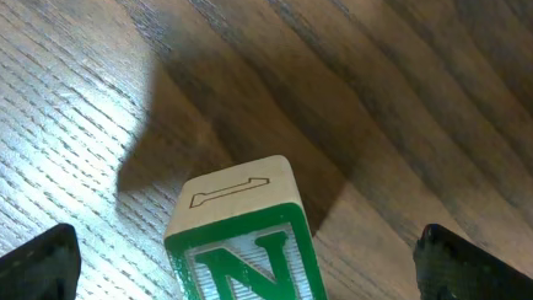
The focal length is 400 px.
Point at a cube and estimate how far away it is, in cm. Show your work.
Pixel: (238, 247)
Edges: (176, 273), (310, 235)
Span in pixels = sqrt((310 - 176)^2 + (273 - 235)^2) = 139 px
Real span: about 2.9 cm
Distance = focal length * real span / span in pixels = 400 * 2.9 / 139 = 8.3 cm
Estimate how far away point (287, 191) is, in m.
0.084
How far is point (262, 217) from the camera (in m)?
0.080
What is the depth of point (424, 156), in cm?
10.8
